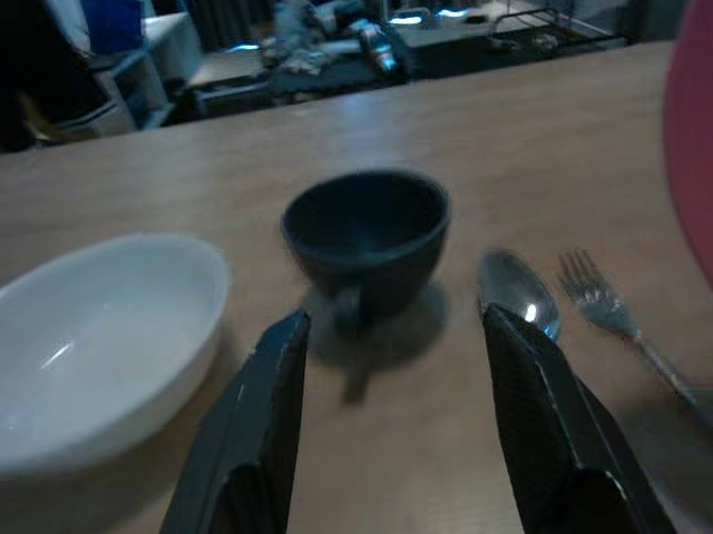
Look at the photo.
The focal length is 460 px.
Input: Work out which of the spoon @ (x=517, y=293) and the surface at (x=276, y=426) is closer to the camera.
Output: surface at (x=276, y=426)
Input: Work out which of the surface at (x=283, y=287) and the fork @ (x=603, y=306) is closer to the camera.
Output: fork @ (x=603, y=306)
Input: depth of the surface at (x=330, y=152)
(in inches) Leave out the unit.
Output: 18
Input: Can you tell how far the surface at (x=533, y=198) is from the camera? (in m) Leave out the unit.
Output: 0.34
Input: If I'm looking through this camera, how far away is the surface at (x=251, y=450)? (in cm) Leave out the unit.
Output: 7
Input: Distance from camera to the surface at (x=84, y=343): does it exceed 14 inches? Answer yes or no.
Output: No.
